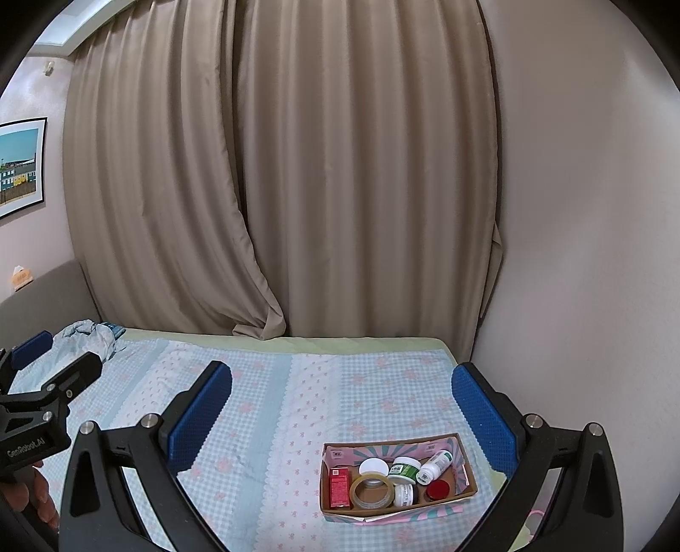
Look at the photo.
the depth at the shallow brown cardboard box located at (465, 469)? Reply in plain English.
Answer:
Maybe 38.5 cm.
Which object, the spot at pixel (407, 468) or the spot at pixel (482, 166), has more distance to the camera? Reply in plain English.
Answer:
That's the spot at pixel (482, 166).
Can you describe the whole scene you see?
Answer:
I'm looking across a bed with a light blue, white and pink cover, with long beige-brown drapes behind it and a plain pale wall on the right. An open cardboard box on the bed holds a roll of tape, some small containers and a red packet. Black gripper jaws with blue pads are in the foreground, and a framed picture hangs on the left wall.
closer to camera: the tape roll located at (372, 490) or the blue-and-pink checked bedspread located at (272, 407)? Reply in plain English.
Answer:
The nearer one is the tape roll.
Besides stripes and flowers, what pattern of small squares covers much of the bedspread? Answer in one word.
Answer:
Gingham
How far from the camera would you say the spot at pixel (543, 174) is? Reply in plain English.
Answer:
45.9 cm or so.
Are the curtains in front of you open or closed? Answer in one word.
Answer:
Closed
